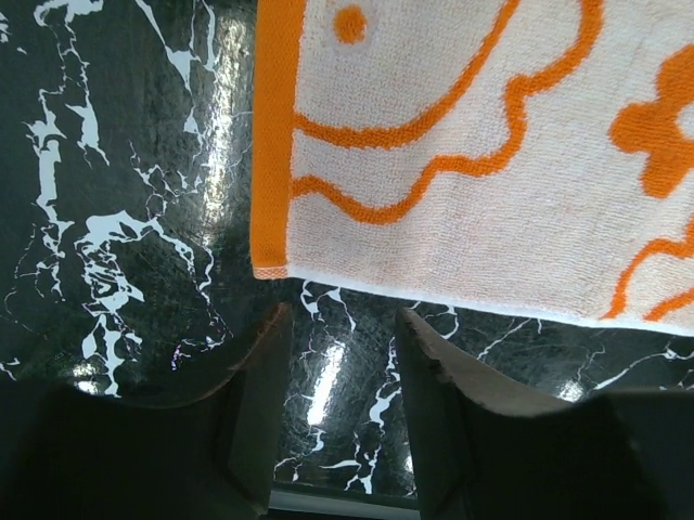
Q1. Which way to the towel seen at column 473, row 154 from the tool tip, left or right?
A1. Right

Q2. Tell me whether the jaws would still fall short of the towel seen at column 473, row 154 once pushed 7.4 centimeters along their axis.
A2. No

